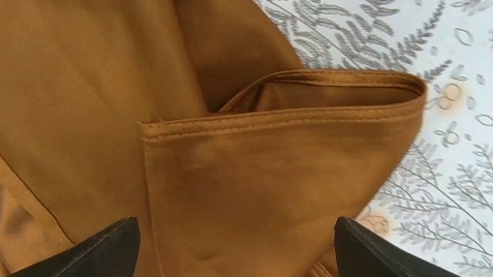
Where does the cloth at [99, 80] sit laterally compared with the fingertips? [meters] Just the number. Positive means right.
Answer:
-0.058
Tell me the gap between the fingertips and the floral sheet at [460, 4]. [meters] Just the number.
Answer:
0.154
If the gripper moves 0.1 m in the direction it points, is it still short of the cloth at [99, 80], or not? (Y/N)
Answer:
N
